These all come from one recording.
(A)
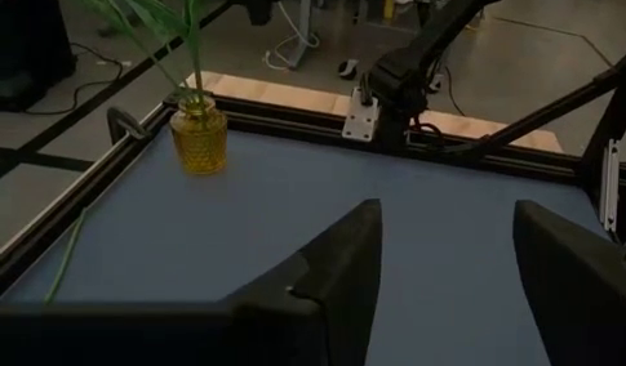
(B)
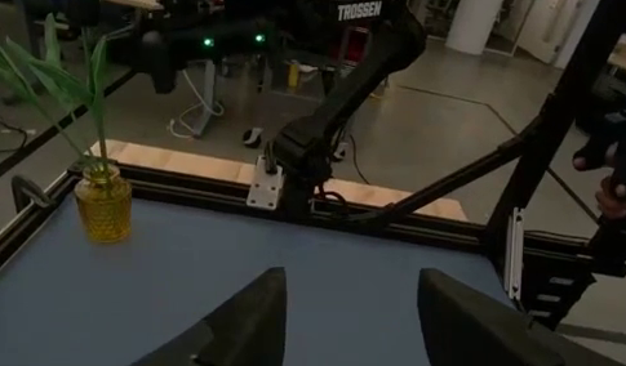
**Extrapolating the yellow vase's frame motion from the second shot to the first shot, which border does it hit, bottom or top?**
top

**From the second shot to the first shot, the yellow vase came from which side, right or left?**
left

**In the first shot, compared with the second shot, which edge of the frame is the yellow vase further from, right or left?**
left

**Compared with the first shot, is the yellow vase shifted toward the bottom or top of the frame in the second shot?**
bottom

